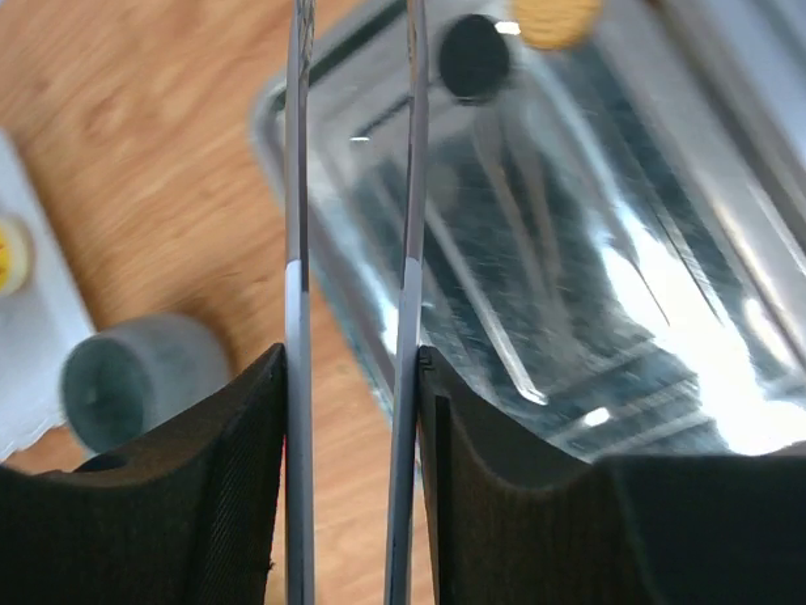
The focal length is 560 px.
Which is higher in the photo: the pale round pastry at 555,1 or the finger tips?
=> the pale round pastry at 555,1
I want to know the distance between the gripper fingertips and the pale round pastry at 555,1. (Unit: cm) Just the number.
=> 25.4
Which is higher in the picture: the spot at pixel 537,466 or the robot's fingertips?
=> the robot's fingertips
